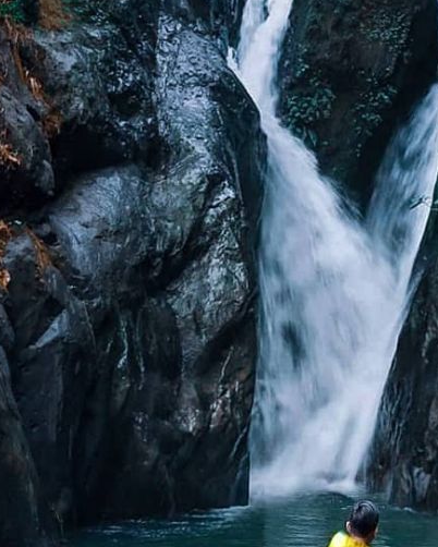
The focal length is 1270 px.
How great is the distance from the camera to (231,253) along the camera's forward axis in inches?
651

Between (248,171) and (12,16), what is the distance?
16.2ft

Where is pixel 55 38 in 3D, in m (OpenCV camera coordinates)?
(-1.92, -2.77, 15.10)

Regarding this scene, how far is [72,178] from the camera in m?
15.0

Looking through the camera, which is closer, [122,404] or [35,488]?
[35,488]

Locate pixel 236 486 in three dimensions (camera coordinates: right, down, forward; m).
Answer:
(0.25, 2.80, 16.78)

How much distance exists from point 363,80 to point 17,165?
9240 millimetres

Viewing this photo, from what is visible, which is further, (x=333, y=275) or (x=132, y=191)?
(x=333, y=275)

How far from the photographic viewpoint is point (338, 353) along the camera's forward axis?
19118 mm

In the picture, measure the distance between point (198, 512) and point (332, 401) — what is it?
150 inches

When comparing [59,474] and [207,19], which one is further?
[207,19]

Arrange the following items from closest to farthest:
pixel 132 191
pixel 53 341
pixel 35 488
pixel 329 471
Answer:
1. pixel 35 488
2. pixel 53 341
3. pixel 132 191
4. pixel 329 471

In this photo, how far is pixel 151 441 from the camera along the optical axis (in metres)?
15.3

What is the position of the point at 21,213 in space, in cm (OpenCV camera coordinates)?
(-207, -64, 1359)

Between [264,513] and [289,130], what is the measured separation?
24.7 ft

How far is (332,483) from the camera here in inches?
722

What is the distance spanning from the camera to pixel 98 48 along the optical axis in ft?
51.5

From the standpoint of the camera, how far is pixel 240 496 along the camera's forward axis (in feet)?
55.3

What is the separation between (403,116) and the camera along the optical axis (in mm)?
21268

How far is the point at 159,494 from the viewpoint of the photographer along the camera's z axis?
15350 millimetres

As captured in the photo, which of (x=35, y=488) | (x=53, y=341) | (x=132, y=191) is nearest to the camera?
(x=35, y=488)

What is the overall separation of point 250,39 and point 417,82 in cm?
294

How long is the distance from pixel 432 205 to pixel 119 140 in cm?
502
